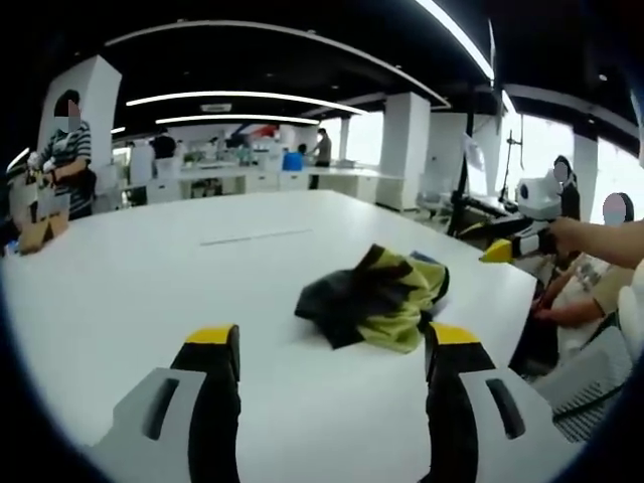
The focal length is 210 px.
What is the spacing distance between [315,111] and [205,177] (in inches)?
174.27

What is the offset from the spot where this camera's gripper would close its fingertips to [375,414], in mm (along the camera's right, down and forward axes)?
(46, 117, 26)

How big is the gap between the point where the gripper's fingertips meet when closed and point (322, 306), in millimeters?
136

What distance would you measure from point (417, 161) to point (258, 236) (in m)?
3.99

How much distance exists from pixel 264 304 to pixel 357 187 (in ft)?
9.60

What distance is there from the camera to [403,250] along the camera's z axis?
527 mm

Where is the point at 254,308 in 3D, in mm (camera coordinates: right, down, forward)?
(-112, 102, 287)

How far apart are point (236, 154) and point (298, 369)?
17.327 feet

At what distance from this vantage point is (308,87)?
376.8 centimetres

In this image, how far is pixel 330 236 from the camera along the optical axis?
57.6cm

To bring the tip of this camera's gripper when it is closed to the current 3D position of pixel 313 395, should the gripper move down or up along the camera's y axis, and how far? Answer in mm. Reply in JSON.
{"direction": "down", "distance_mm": 105}

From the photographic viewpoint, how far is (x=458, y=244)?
24.13 inches

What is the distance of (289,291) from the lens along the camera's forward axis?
13.30 inches

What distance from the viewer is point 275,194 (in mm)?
1096

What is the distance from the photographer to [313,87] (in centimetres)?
375.9

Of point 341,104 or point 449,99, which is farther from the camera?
point 341,104

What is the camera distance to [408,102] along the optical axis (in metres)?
3.25

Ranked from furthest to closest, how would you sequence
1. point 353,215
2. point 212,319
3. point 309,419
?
point 353,215, point 212,319, point 309,419

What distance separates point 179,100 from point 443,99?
577.4 cm

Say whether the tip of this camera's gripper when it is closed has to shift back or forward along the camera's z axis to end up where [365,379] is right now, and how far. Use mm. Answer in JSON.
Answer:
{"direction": "forward", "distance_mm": 66}

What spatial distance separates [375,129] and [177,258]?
5168 millimetres

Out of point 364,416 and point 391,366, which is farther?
point 391,366

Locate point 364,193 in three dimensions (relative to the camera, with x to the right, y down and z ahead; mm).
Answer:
(515, -683, 3174)

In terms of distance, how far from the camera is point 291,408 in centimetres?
15.3

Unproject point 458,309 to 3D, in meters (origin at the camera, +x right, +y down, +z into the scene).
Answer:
(0.218, 0.121, 0.304)

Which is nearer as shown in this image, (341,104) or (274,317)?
(274,317)

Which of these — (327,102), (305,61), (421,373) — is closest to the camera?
(421,373)
